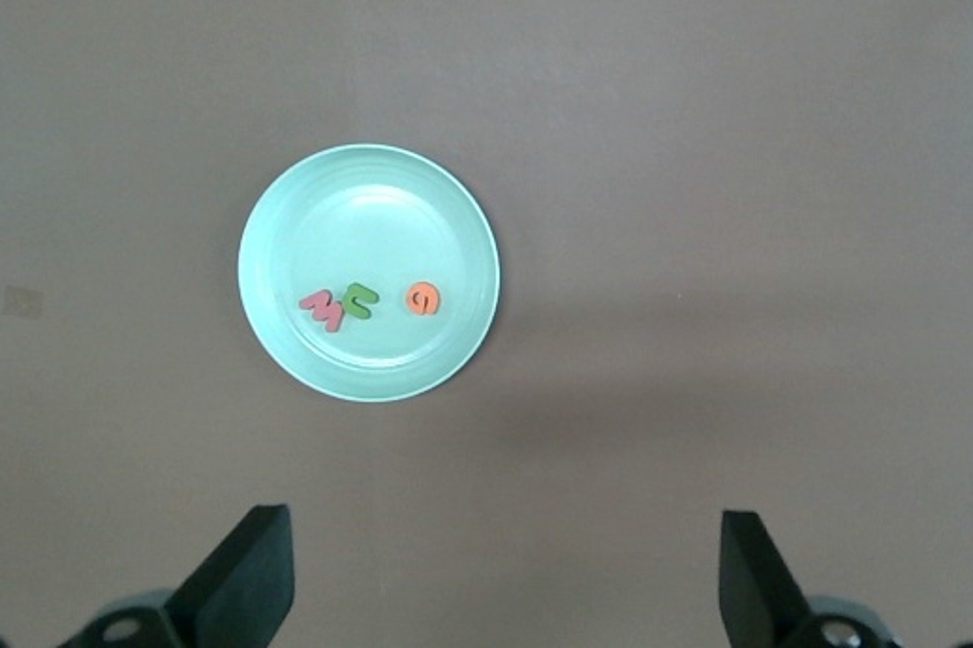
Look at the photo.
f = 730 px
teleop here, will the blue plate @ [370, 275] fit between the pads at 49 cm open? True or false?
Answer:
True
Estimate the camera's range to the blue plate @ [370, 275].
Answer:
57 cm
